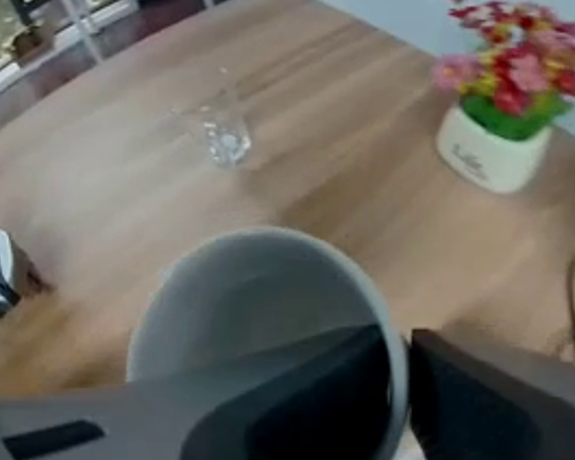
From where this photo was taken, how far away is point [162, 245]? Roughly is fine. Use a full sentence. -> Point [162, 245] is at a depth of 398 millimetres.
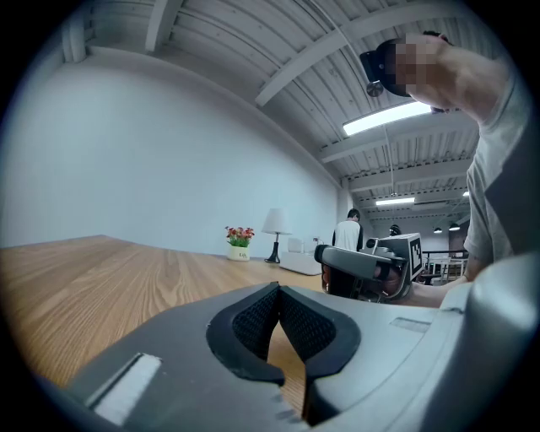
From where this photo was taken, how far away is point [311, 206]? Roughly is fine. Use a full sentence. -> Point [311, 206] is at a depth of 2233 millimetres.
